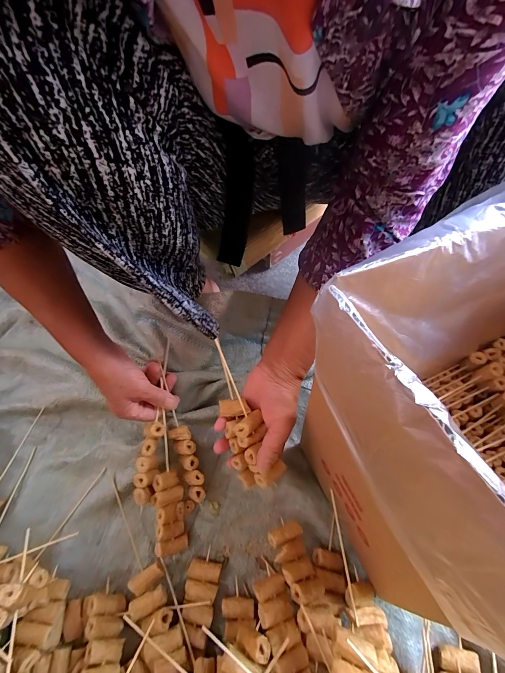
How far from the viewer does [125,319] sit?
1.750ft

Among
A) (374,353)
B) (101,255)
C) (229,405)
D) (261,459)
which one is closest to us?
(374,353)

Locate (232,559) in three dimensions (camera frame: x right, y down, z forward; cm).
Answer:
(-2.6, 28.6, 37.7)

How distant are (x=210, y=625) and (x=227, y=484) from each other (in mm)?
146

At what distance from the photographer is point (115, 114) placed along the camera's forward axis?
16.6 cm

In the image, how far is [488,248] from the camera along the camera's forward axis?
0.209 metres

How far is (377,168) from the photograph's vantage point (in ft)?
0.818

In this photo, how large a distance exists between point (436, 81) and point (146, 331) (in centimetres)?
43.8

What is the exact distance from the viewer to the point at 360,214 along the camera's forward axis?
277 mm

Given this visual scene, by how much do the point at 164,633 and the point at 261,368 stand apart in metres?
0.303

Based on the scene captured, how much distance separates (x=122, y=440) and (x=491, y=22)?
1.729 ft

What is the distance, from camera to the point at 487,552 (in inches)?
4.44

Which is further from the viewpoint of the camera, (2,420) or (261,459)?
(2,420)

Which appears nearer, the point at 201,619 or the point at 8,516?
the point at 201,619

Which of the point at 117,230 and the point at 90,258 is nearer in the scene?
the point at 117,230

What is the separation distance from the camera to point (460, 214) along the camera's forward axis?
8.26 inches

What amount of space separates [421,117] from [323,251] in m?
0.129

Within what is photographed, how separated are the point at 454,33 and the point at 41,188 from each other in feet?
0.838

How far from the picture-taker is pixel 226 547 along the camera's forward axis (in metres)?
0.384

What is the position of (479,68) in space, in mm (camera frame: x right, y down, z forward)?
(136, -161, 176)

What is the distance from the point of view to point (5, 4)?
12.0 centimetres

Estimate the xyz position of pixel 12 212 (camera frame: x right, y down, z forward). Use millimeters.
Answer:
(-223, -115, 273)

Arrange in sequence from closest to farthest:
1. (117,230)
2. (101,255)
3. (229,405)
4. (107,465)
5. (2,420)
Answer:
(117,230) → (101,255) → (229,405) → (107,465) → (2,420)
